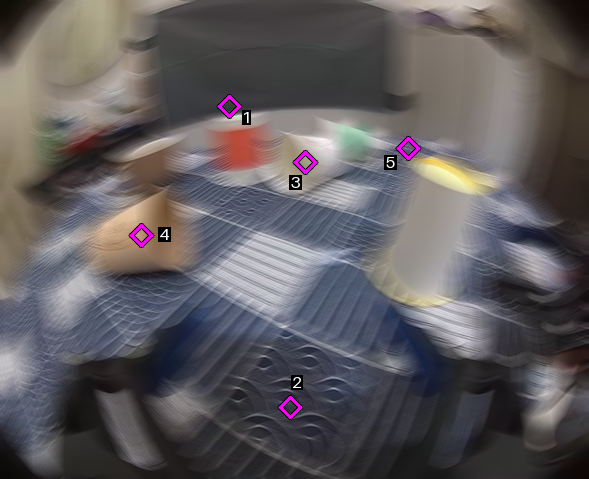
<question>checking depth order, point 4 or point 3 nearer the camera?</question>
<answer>point 4</answer>
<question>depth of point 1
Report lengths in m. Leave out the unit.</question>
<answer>0.819</answer>
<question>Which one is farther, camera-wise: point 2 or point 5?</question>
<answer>point 5</answer>
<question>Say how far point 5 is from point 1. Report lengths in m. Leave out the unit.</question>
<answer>0.743</answer>
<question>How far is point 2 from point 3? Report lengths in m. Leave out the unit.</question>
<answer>0.239</answer>
